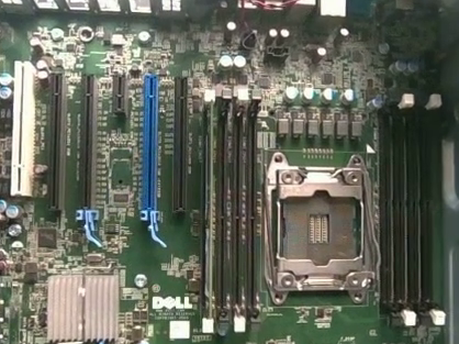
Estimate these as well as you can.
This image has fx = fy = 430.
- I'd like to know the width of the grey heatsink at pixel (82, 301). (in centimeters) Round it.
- Approximately 4 cm.
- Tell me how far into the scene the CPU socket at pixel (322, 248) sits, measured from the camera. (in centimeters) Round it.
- It's roughly 30 cm from the lens.
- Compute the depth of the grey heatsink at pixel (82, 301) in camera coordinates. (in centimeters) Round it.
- Estimated at 28 cm.
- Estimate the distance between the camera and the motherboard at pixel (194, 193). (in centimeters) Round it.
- 30 cm, roughly.
